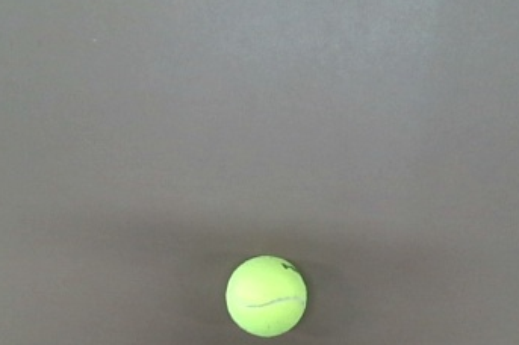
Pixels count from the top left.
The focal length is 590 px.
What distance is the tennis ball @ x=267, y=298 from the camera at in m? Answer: 0.465 metres
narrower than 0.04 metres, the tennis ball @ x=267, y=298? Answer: no
